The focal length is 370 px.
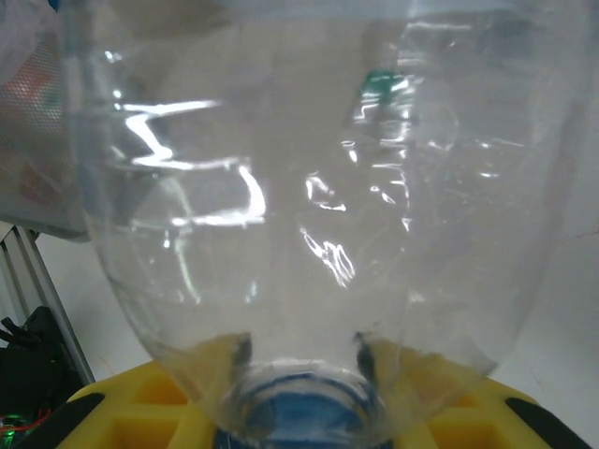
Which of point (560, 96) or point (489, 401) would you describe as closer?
point (489, 401)

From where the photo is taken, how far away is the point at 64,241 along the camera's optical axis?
49.7 cm

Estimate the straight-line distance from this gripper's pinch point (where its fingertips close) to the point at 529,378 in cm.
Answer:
18.1

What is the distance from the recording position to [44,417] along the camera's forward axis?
36.2 centimetres

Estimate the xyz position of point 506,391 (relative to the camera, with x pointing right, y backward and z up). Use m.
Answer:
(0.037, -0.065, -0.030)

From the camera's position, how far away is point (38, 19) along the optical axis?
0.322m

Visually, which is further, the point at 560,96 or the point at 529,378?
the point at 560,96

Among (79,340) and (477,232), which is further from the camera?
(79,340)

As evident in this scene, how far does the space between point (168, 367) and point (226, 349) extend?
14mm

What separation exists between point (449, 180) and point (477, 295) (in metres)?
0.091

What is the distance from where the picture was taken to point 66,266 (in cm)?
47.2

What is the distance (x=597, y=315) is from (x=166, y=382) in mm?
236

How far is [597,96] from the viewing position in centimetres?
25.1

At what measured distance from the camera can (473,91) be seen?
0.974 ft

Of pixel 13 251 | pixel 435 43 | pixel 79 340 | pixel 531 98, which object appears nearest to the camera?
pixel 531 98

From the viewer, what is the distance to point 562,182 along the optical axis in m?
0.241

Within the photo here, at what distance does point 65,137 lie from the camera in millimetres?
371

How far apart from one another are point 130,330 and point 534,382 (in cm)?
34.5

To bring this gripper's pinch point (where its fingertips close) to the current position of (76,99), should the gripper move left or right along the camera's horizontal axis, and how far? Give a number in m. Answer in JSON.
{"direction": "left", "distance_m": 0.221}

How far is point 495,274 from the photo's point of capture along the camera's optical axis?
240mm

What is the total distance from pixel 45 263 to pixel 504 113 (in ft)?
1.858

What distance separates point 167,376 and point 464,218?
9.70 inches

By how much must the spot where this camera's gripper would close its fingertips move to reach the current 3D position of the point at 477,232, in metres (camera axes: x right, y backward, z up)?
(0.126, -0.164, 0.028)

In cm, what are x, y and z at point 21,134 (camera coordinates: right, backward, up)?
(-25.8, -34.0, 8.4)

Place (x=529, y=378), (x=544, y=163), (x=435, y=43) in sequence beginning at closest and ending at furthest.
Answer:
(x=529, y=378), (x=544, y=163), (x=435, y=43)

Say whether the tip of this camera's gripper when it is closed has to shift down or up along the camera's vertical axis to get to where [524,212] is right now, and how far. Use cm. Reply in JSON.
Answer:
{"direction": "up", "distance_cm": 4.2}

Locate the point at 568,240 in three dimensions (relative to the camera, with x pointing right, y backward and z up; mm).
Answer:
(167, -225, -10)
